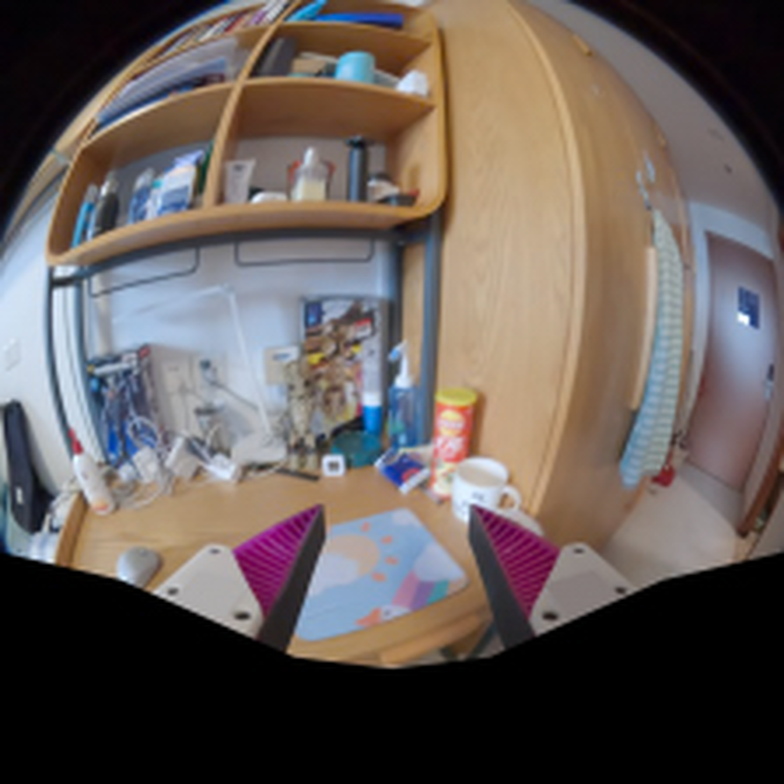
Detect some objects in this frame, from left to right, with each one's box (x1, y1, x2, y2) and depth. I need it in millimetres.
white desk lamp: [133, 287, 287, 466]; 701 mm
white bottle: [290, 147, 329, 203]; 401 mm
blue mouse pad: [298, 508, 469, 640]; 413 mm
small white cube: [322, 455, 346, 476]; 645 mm
black cylindrical bottle: [346, 136, 371, 203]; 432 mm
blue snack package: [374, 448, 430, 494]; 634 mm
blue spray bottle: [388, 343, 416, 448]; 704 mm
red chip can: [430, 388, 476, 497]; 514 mm
white mug: [452, 458, 522, 522]; 523 mm

